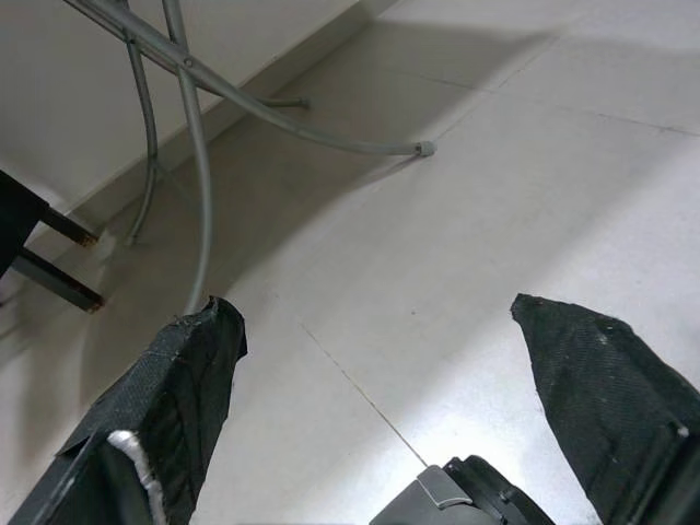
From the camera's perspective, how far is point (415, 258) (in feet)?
2.422

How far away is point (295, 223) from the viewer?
0.911 m

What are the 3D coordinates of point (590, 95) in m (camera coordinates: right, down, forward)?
(0.443, -0.311, 0.820)

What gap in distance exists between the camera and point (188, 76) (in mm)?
633

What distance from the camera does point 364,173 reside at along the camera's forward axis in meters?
0.927

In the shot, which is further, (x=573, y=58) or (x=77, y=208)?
(x=77, y=208)

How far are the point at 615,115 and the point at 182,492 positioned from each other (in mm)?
906

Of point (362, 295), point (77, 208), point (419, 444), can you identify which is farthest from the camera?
point (77, 208)

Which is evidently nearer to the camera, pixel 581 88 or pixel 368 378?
pixel 368 378

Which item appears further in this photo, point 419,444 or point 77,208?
point 77,208

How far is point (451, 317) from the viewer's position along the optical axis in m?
0.639

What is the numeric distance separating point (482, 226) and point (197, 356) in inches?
27.41

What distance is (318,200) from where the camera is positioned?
931mm

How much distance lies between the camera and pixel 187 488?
0.077 m

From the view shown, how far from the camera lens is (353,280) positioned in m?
0.755

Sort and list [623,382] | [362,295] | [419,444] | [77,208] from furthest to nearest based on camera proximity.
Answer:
[77,208] > [362,295] > [419,444] > [623,382]

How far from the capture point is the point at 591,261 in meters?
0.608

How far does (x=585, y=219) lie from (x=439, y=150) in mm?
325

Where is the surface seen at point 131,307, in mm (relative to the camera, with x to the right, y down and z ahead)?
(-462, 93, 950)

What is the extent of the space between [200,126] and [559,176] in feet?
1.896

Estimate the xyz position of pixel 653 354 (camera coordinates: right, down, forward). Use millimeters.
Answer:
(50, 15, 73)

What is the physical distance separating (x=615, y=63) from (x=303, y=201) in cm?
66.0

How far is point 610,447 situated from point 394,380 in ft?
1.831
